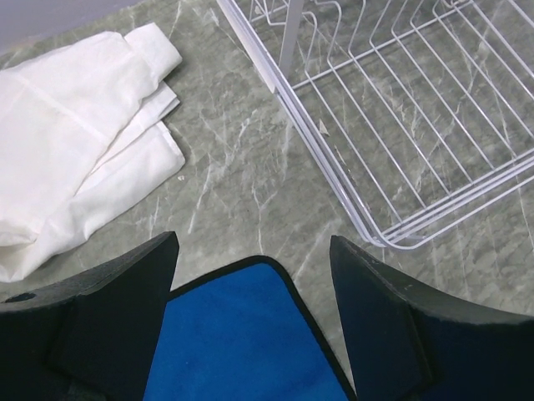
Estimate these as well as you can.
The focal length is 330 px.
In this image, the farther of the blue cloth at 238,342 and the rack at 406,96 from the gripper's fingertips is the rack.
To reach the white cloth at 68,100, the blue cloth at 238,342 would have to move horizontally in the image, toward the left.
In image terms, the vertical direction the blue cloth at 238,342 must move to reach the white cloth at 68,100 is up.
